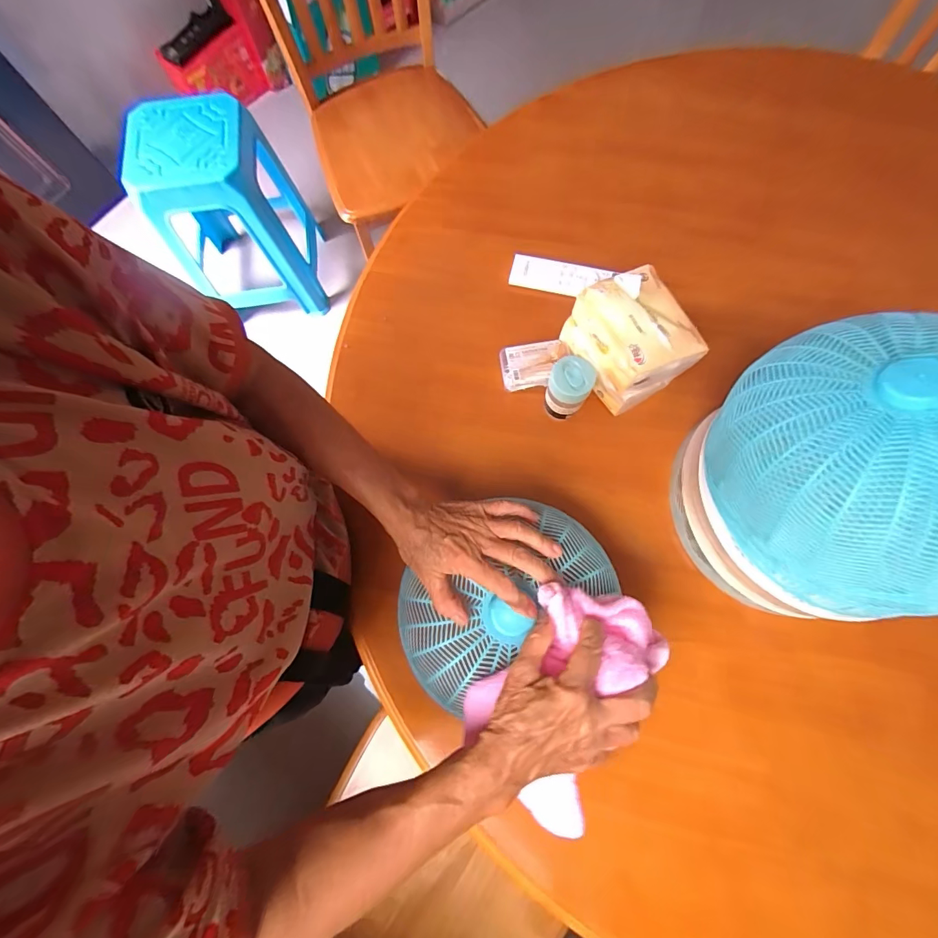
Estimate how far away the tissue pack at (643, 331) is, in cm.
50.9
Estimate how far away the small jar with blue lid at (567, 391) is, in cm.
50.3
